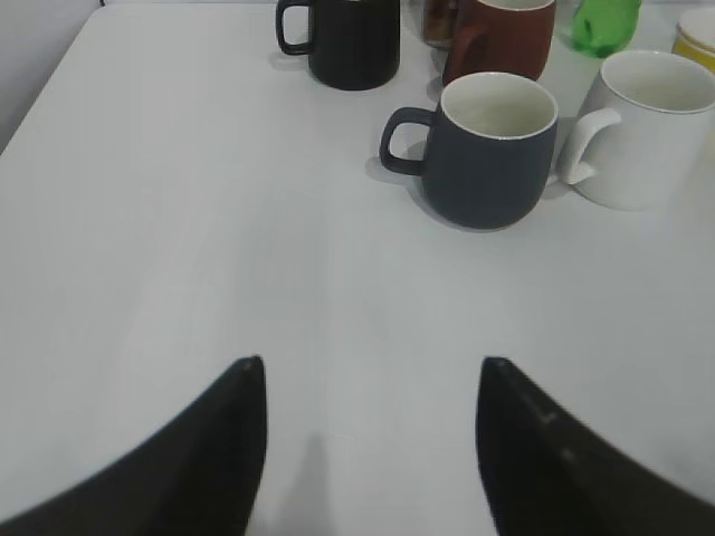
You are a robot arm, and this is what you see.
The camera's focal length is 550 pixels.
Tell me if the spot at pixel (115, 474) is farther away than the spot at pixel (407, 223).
no

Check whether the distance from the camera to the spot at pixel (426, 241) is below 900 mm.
yes

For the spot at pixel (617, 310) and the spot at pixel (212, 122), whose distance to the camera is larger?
the spot at pixel (212, 122)

